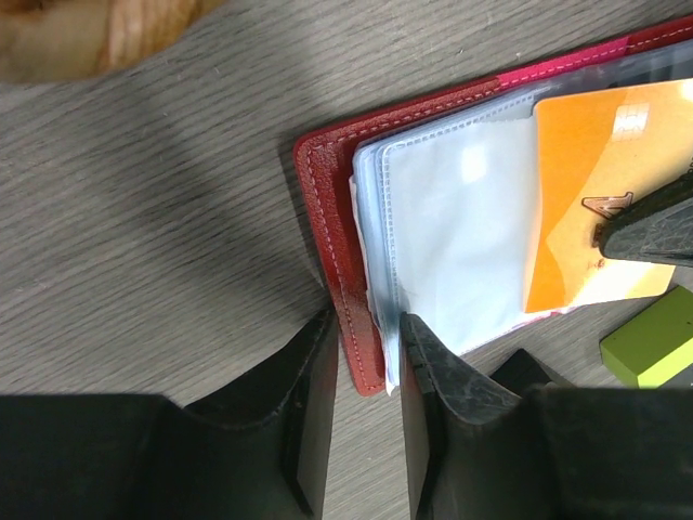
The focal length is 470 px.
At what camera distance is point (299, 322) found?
0.485ft

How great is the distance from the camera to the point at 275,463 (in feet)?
0.205

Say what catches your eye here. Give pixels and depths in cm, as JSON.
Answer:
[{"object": "tan-orange credit card", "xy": [609, 195], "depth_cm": 14.3}, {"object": "green block", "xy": [662, 337], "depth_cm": 20.9}]

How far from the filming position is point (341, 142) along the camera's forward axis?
11.7 cm

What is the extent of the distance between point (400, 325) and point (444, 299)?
1.07 inches

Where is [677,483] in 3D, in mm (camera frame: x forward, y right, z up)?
(29, 21, -15)

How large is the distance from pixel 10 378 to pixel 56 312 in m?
0.024

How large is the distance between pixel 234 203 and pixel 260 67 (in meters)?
0.033

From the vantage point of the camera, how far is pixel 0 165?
3.84 inches

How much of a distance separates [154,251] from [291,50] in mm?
59

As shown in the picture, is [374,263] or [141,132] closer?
[141,132]

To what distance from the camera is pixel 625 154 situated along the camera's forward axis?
132mm

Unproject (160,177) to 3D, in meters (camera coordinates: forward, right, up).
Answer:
(0.109, -0.042, 0.019)

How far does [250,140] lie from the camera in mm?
111

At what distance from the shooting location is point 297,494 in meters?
0.079

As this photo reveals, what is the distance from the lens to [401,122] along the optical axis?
12.0 centimetres

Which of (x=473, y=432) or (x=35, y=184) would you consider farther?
(x=35, y=184)
